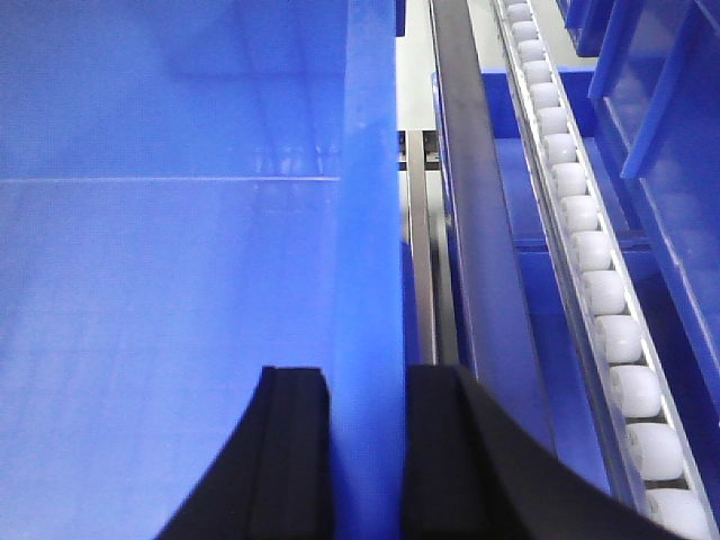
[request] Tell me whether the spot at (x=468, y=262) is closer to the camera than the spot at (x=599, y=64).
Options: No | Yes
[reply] Yes
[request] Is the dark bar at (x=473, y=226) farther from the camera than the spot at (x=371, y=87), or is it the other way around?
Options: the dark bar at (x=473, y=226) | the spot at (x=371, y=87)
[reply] the dark bar at (x=473, y=226)
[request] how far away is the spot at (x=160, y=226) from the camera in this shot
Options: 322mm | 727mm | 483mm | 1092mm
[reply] 322mm
